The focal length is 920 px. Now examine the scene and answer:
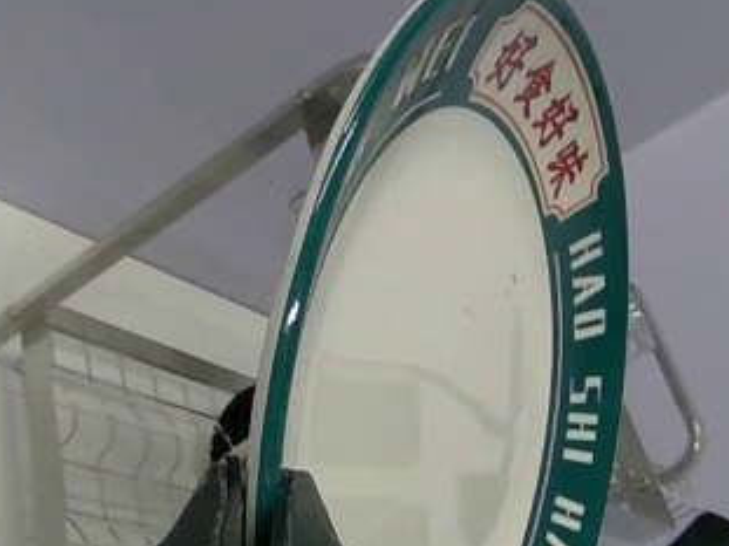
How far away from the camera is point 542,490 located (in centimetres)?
27.9

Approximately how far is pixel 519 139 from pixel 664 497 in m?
0.551

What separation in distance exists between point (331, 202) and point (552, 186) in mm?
126

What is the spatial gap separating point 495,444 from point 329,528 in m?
0.159

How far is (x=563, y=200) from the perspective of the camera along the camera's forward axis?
0.268 metres

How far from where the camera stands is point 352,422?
203 mm

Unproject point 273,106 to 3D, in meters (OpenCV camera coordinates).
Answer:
(-0.083, -0.147, 0.839)

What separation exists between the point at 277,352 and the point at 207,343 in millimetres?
866

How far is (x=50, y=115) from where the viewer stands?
2.542 ft

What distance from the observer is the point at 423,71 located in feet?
0.648

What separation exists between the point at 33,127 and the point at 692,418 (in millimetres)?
599

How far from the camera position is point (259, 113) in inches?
33.16

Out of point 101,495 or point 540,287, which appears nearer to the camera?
point 540,287

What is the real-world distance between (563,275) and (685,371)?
70.6cm

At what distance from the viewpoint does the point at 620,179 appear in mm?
277

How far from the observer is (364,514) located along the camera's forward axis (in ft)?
0.687

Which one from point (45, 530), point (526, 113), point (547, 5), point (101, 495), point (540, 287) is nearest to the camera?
point (547, 5)

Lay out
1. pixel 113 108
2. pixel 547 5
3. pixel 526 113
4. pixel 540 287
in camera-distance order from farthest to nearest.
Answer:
pixel 113 108
pixel 540 287
pixel 526 113
pixel 547 5

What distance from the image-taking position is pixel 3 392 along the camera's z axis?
715mm

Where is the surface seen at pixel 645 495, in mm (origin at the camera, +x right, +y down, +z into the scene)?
(218, 173, 711)

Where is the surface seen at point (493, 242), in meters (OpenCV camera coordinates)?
(0.034, -0.007, 0.249)

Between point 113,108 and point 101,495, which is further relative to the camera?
point 113,108

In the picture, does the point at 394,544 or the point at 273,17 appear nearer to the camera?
the point at 394,544
